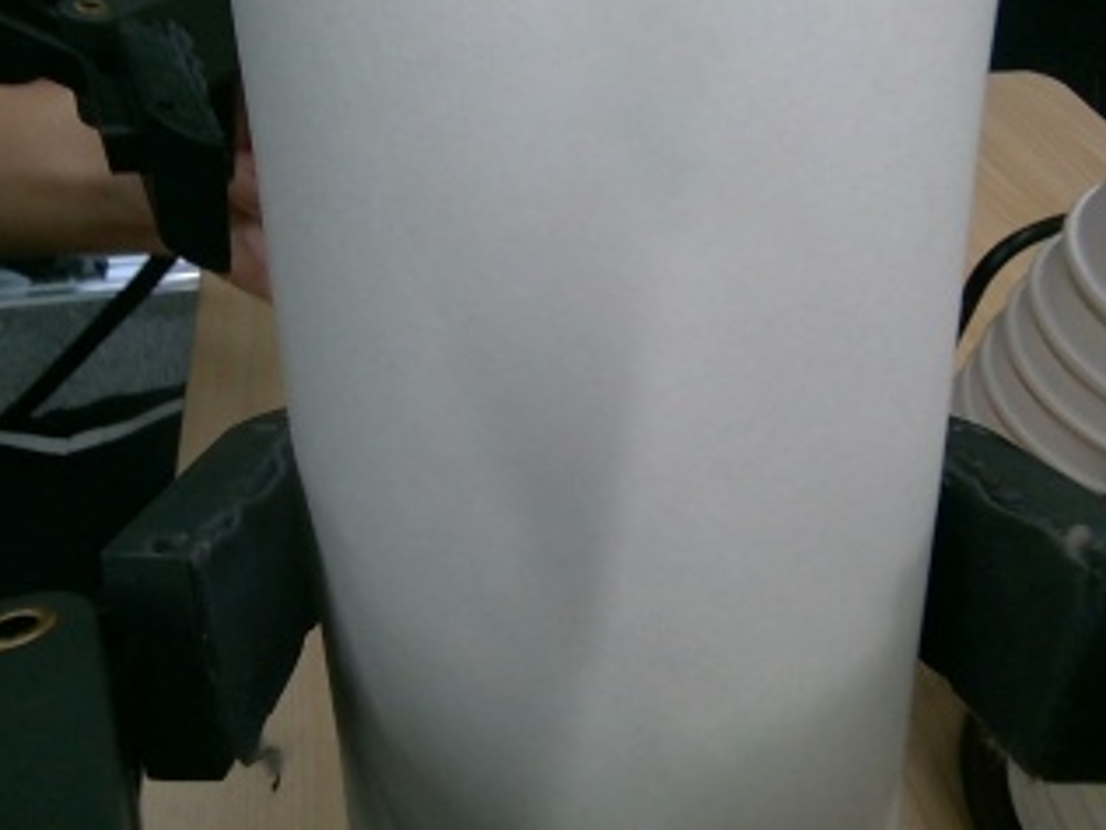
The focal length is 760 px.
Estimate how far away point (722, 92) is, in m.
0.050
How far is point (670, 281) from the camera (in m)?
0.054
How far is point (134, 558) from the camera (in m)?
0.063
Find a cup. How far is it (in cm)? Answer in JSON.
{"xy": [610, 411], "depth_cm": 5.7}
